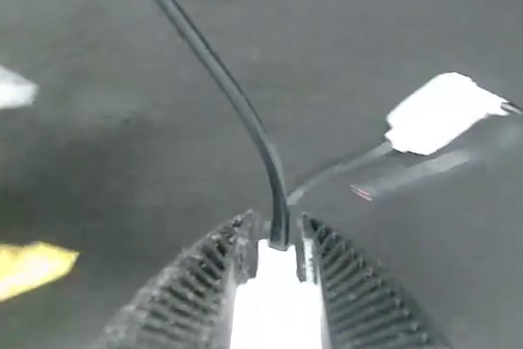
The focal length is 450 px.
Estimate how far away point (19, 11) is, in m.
0.226
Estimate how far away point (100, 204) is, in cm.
24.6
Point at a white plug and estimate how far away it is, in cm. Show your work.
Location: (443, 109)
Edges: (428, 81), (457, 136)
Apparent size = √((457 − 428)² + (136 − 81)²) = 62 px
Physical size ≈ 4.2 cm
Depth = focal length × physical size ÷ apparent size = 450 × 4.2 ÷ 62 = 30.5 cm
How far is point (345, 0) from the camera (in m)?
0.274
